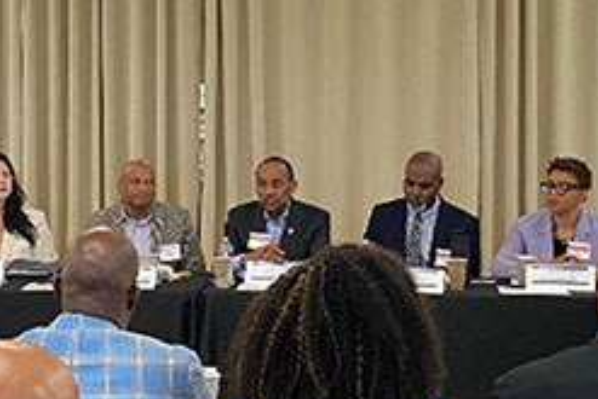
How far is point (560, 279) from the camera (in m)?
6.793
